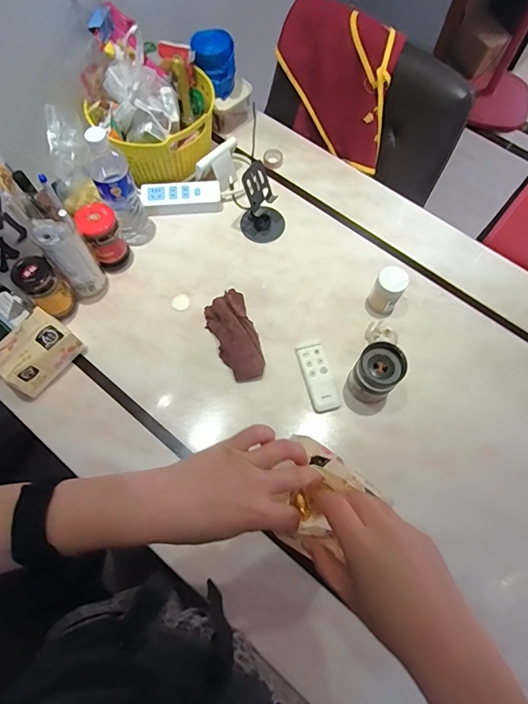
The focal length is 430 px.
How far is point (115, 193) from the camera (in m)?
0.716
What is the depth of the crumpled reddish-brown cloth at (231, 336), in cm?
74.9
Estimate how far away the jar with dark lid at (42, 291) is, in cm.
73.3
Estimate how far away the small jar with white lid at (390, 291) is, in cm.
75.0
